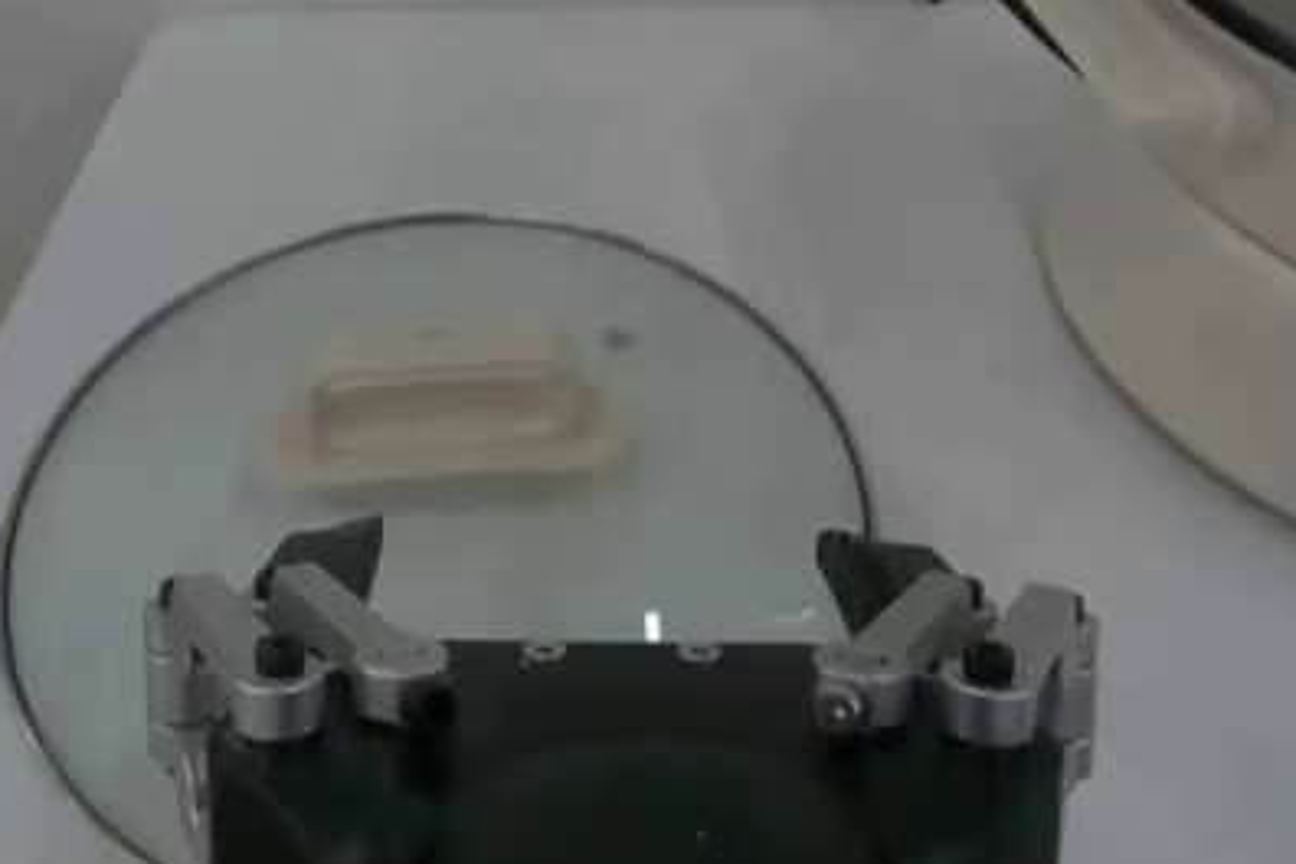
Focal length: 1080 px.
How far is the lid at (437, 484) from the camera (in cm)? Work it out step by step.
Real span ≈ 27.1 cm
Edges: (1, 644), (797, 354)
Span in the image = √((797 − 1)² + (644 − 354)²) = 847 px
Distance from the camera = focal length × real span ÷ span in the image = 1080 × 27.1 ÷ 847 = 34.6 cm
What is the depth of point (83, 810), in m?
0.266
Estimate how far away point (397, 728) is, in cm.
14.4
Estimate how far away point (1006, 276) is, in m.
0.439
